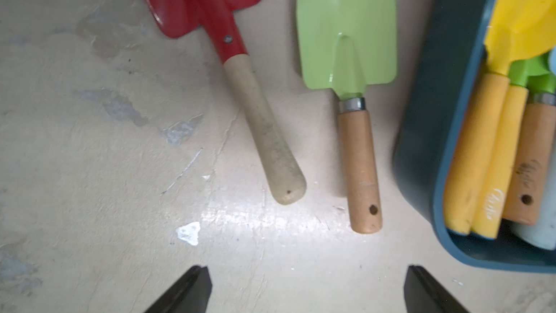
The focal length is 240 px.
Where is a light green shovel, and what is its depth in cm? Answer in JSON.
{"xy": [345, 1], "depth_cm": 16.5}
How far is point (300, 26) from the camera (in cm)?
15.9
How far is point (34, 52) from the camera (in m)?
0.138
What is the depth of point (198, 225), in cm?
17.5
